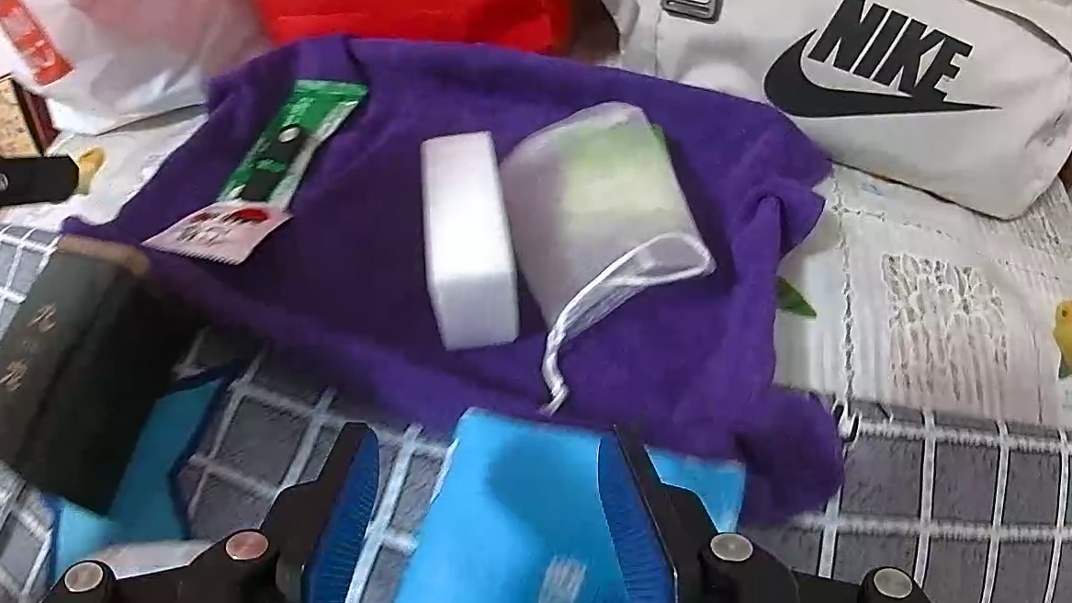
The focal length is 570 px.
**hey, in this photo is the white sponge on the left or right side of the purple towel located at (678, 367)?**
Left.

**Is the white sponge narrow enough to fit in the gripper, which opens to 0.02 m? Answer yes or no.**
No.

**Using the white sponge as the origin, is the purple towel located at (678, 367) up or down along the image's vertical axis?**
Down.

